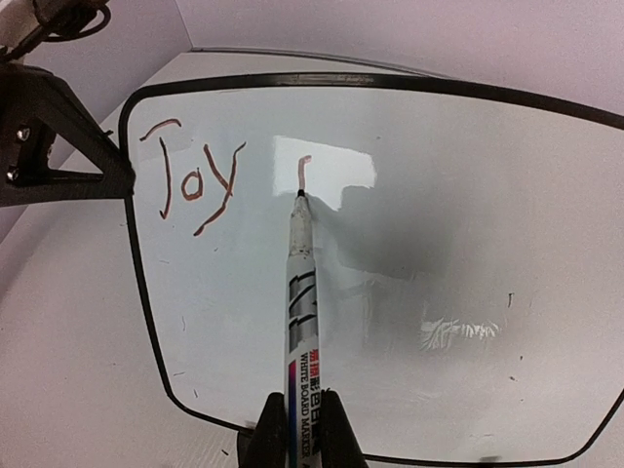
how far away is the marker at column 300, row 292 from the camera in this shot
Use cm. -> approx. 10 cm
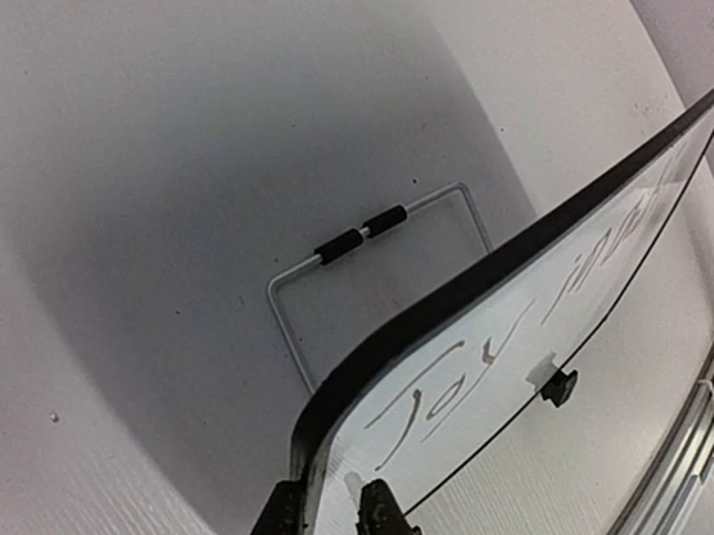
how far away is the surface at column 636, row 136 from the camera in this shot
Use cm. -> approx. 50 cm
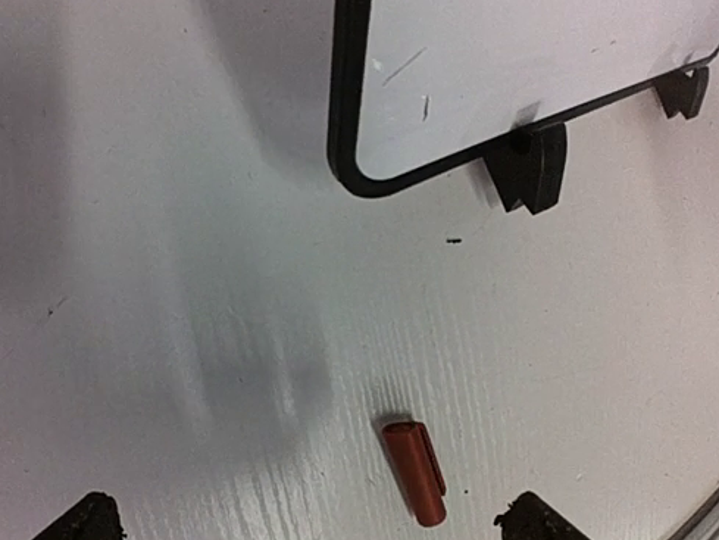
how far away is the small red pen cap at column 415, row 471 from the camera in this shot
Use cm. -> approx. 16 cm
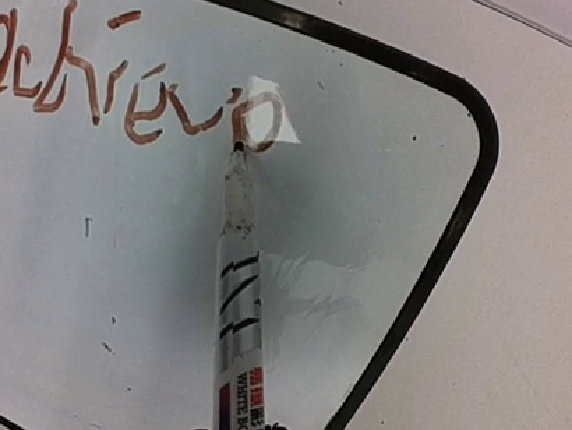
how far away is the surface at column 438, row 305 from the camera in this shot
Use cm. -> approx. 30 cm
